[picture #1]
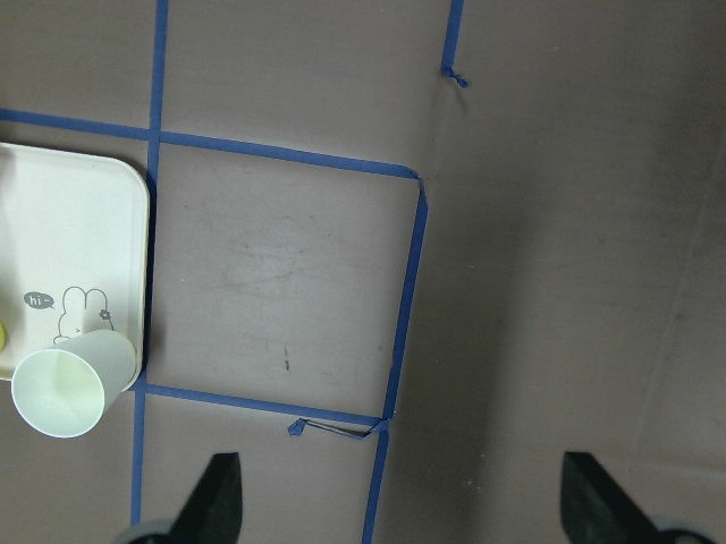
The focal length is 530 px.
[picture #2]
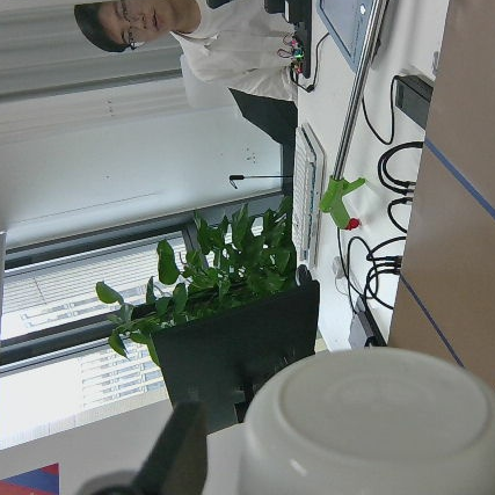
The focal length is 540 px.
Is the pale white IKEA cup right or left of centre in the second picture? right
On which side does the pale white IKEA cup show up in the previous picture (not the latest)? left
